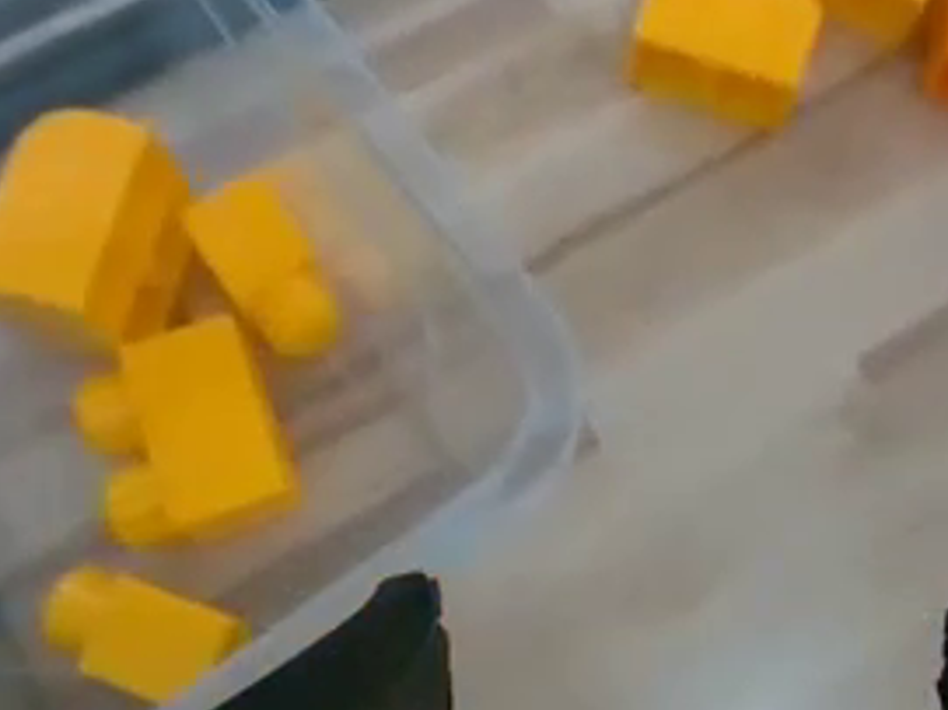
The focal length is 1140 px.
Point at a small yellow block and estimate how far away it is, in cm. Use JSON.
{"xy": [141, 634], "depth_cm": 34.5}
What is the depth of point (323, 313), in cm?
38.0
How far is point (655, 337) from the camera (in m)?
0.412
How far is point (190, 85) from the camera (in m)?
0.422
